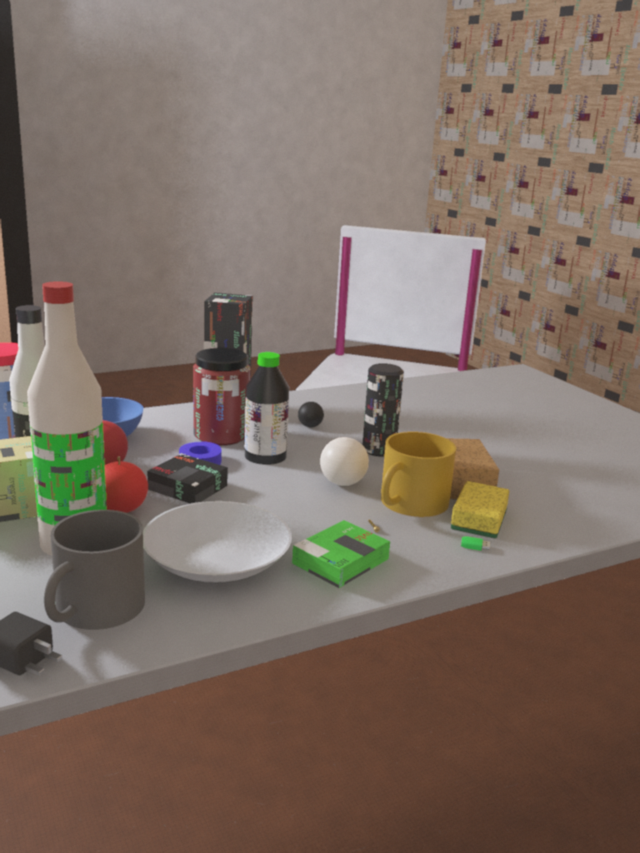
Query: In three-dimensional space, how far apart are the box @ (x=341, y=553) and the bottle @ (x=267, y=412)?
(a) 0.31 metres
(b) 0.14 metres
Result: a
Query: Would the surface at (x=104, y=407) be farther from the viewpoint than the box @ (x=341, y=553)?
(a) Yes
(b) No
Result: a
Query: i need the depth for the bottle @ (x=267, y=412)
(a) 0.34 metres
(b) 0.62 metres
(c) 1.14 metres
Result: c
